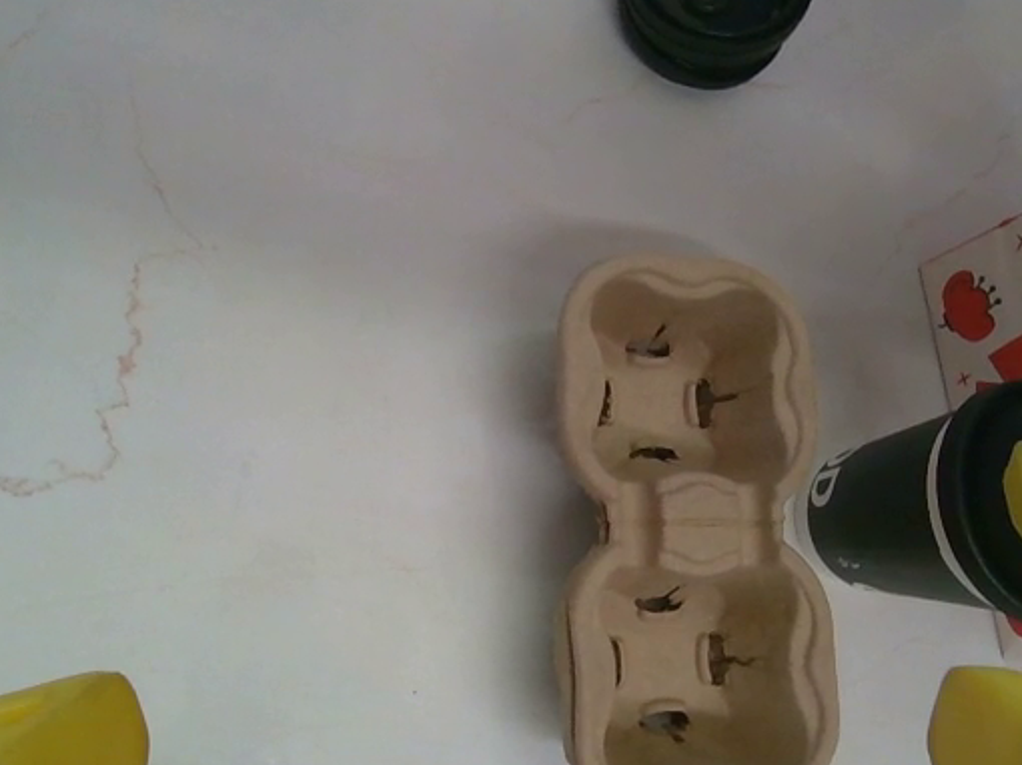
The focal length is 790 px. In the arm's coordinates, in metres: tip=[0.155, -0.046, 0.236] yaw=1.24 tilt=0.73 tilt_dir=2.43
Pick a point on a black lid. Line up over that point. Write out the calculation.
Black lid: pixel (710, 7)
Where the gripper would land: (350, 628)
Gap right in the image ≈ 0.155 m
Gap up in the image ≈ 0.287 m
Image right, in the arm's axes = (cos(yaw), sin(yaw)) = (cos(1.24), sin(1.24)) = (0.325, 0.946)
Image up, in the arm's axes = (-sin(yaw), cos(yaw)) = (-0.946, 0.325)
Move = gap right * image right + gap up * image up = 0.155 * (0.325, 0.946) + 0.287 * (-0.946, 0.325) = (-0.221, 0.240) m
New position = tip + move = (0.155, -0.046) + (-0.221, 0.240) = (-0.066, 0.194) m
Distance to move = sqrt((-0.221)^2 + 0.240^2) = 0.326 m
Lined up already (within 0.02 m)? 0.326 >= 0.02, so no
